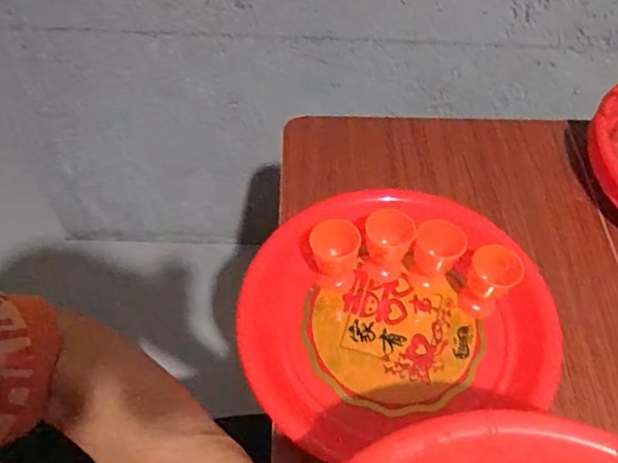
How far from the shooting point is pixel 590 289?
1.639 ft

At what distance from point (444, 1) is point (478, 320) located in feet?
1.502

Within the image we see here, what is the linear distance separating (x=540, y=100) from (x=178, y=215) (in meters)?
0.694

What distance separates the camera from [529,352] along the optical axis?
435 mm

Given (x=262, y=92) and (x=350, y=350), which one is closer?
(x=350, y=350)

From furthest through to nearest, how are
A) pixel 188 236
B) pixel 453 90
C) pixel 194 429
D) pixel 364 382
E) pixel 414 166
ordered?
pixel 188 236 → pixel 453 90 → pixel 414 166 → pixel 364 382 → pixel 194 429

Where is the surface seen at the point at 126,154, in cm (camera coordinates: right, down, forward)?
(-31.3, -13.1, 97.4)

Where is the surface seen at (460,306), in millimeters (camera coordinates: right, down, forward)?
(135, 67, 479)

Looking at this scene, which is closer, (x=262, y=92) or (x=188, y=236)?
(x=262, y=92)

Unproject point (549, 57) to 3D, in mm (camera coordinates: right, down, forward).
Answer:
(347, -250, 786)

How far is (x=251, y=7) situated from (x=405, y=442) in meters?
0.616

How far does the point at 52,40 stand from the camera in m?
0.798

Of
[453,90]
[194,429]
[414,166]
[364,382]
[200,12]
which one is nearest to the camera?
[194,429]

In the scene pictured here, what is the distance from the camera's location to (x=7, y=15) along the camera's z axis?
770 mm

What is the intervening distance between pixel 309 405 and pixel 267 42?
0.547m

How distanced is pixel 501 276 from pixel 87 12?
25.24 inches

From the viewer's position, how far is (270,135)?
0.938 metres

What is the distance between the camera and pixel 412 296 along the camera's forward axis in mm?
484

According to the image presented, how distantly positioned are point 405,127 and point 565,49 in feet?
1.119

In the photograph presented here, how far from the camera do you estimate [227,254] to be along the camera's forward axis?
3.688ft

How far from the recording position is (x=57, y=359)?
30.9 cm

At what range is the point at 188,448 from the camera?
278 mm

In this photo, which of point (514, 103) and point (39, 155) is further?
point (39, 155)
